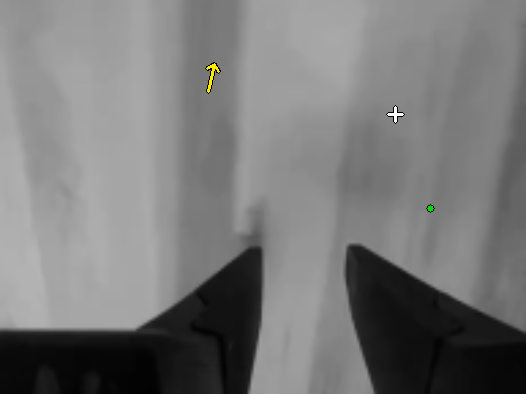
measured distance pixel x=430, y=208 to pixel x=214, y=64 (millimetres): 99
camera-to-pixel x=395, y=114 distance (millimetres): 125
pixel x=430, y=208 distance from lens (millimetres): 130
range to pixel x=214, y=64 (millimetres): 144
